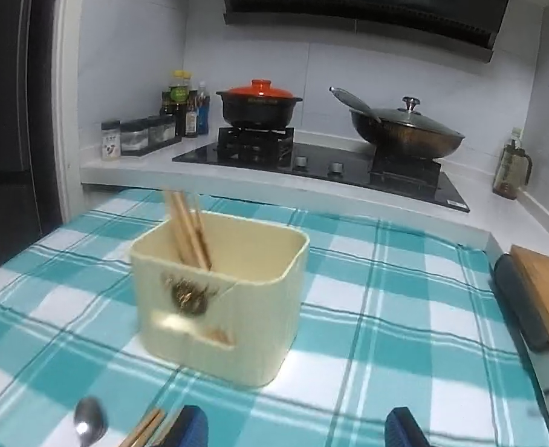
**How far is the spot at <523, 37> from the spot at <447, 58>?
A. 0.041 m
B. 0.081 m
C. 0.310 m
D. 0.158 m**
C. 0.310 m

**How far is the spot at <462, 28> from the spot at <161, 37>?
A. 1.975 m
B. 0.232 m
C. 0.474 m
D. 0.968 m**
D. 0.968 m

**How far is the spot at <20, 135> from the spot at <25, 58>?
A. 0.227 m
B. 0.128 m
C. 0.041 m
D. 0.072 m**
A. 0.227 m

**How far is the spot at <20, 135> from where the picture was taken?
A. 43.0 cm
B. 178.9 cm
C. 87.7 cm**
C. 87.7 cm

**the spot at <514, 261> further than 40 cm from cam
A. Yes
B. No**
A. Yes

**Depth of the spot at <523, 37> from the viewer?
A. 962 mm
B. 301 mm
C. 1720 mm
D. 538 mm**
A. 962 mm

